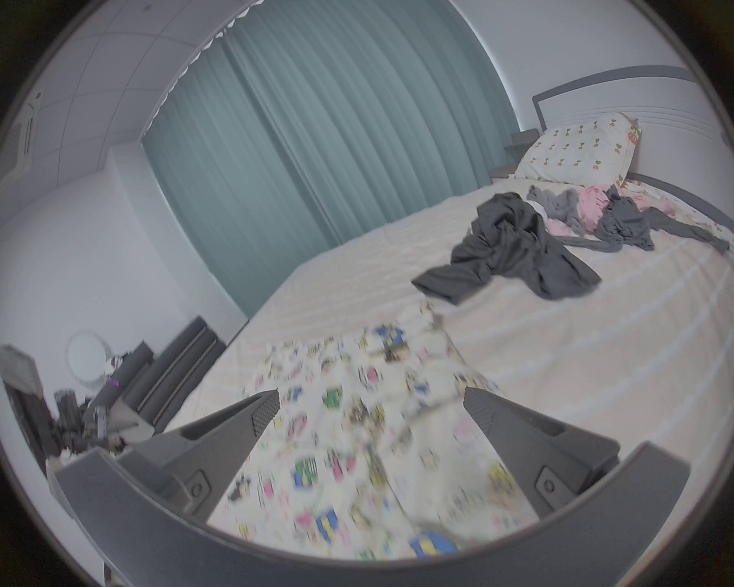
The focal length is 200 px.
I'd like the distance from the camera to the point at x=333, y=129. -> 46.1 inches
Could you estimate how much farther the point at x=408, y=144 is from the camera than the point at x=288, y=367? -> 28.6 inches
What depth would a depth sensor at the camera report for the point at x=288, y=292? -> 40.9 inches
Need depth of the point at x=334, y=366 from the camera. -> 14.9 inches
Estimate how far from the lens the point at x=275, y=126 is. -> 45.9 inches
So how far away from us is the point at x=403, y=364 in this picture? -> 11.6 inches
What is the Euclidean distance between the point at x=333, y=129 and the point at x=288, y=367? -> 61.0 inches
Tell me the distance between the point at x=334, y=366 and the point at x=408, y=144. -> 58.3 inches
